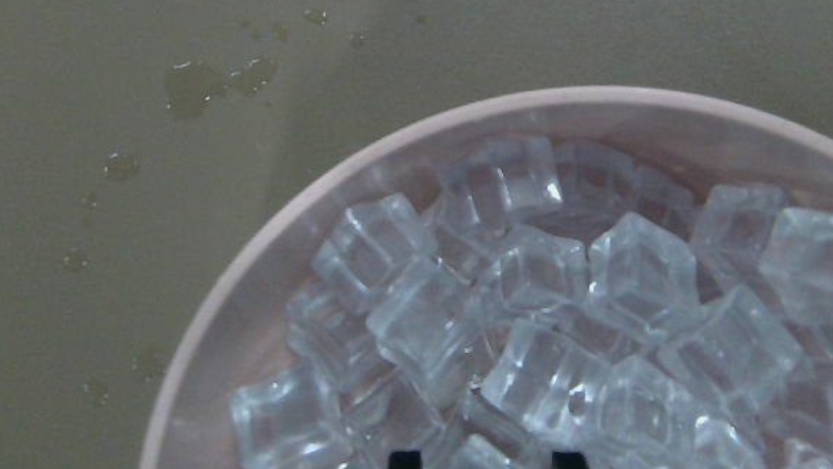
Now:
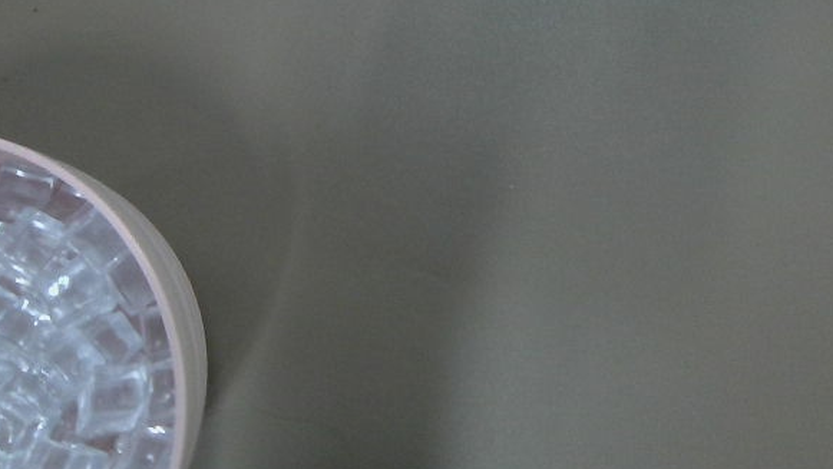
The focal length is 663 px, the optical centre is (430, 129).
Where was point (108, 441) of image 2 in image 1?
out of view
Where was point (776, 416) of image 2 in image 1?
out of view
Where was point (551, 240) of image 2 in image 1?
out of view
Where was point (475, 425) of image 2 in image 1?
out of view
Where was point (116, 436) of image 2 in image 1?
out of view
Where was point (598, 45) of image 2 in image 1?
out of view
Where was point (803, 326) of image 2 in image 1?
out of view
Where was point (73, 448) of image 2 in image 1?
out of view
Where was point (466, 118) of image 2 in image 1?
out of view
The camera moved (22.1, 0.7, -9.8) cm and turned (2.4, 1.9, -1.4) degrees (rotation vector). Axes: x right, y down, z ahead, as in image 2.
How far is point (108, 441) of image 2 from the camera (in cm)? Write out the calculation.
Same point in image 1: out of view, so can't triangulate
Estimated depth ≈ 27.6 cm
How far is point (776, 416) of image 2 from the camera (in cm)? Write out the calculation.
Same point in image 1: out of view, so can't triangulate
Estimated depth ≈ 31.3 cm
